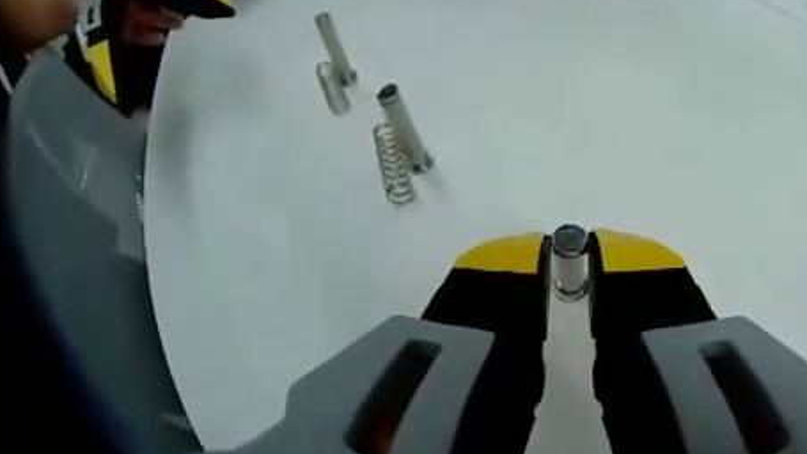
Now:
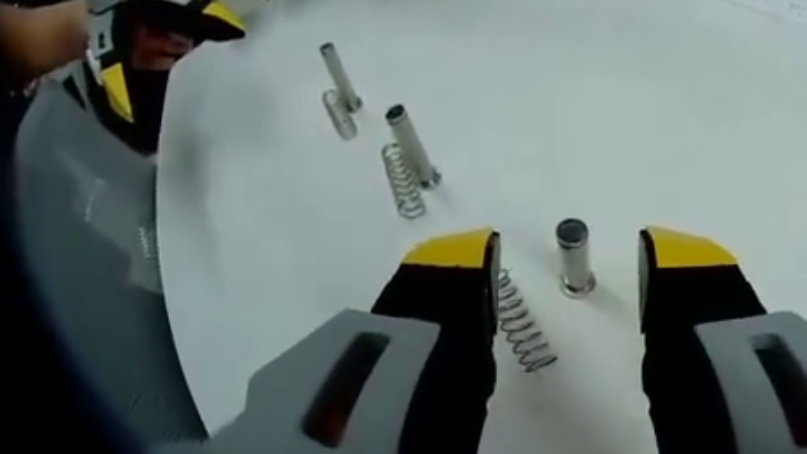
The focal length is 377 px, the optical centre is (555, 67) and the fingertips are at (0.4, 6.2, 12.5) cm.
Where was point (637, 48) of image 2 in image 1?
[649, 37]
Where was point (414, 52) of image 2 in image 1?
[415, 25]
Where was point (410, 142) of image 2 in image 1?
[402, 125]
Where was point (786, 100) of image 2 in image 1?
[799, 102]
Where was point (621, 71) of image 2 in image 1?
[631, 60]
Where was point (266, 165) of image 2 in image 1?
[256, 138]
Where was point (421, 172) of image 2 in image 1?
[412, 156]
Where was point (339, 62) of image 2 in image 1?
[335, 34]
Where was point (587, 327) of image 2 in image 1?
[578, 331]
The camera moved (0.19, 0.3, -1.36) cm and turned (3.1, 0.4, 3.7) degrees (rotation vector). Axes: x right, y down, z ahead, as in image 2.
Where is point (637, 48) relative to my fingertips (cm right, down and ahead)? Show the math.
In image 1: (649, 37)
Lens distortion: small
With the camera's turn undone = (649, 37) rotated by (-3.1, -0.4, -3.7) degrees = (644, 52)
Parallax in x = 644 - 637 = 7 px, too small to triangulate
Depth ≈ 30.9 cm
Right of the camera = (x - centre x) * depth / focal length = (637 - 555) * 30.9 / 377 = 6.7 cm
Down from the camera = (y - centre y) * depth / focal length = (48 - 67) * 30.9 / 377 = -1.6 cm
From the fingertips = (right, down, depth) - fingertips = (6.7, -1.6, 30.9) - (0.4, 6.2, 12.5) = (6.3, -7.8, 18.4) cm
Between the fingers? no
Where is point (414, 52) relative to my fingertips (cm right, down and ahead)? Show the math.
In image 1: (415, 25)
Lens distortion: small
With the camera's turn undone = (415, 25) rotated by (-3.1, -0.4, -3.7) degrees = (411, 55)
Parallax in x = 411 - 414 = -3 px, too small to triangulate
Depth ≈ 33.1 cm
Right of the camera ≈ -13.1 cm
Down from the camera ≈ -1.4 cm
From the fingertips = (right, down, depth) - fingertips = (-13.1, -1.4, 33.1) - (0.4, 6.2, 12.5) = (-13.5, -7.6, 20.6) cm
Between the fingers? no
